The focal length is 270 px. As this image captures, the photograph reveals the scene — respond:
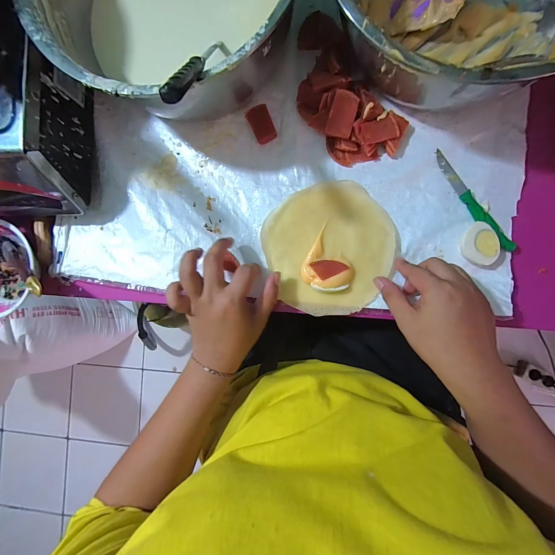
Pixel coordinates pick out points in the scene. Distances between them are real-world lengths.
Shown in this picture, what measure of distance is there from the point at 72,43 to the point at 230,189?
242 millimetres

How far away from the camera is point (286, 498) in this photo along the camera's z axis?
0.661ft

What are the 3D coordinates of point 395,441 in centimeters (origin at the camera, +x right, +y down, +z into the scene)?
(11.0, 15.3, 25.4)

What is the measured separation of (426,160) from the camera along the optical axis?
350 mm

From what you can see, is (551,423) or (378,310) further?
(551,423)

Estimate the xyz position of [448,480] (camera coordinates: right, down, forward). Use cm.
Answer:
(13.0, 15.4, 20.5)

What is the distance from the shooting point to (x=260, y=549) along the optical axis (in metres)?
0.171

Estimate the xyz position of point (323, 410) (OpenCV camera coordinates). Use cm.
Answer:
(4.8, 14.0, 28.8)

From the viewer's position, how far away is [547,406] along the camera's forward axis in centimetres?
91.7

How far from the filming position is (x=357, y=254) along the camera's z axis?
0.357m

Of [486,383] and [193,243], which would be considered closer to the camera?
[486,383]

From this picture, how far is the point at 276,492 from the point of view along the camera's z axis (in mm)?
206

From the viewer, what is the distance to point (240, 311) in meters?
0.309

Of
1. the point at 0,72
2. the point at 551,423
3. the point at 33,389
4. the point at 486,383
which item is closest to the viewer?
the point at 486,383

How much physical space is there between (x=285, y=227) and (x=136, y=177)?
0.221 metres

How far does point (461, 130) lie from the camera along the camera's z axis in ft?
1.126

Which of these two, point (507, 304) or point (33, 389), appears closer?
point (507, 304)

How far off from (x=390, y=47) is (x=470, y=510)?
1.190 feet

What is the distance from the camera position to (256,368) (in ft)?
1.355

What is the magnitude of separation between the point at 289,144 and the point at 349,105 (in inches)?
3.39

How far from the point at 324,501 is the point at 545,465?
225 millimetres

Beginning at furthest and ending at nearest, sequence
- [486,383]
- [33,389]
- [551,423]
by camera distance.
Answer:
[33,389], [551,423], [486,383]

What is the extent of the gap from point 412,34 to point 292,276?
35.3cm
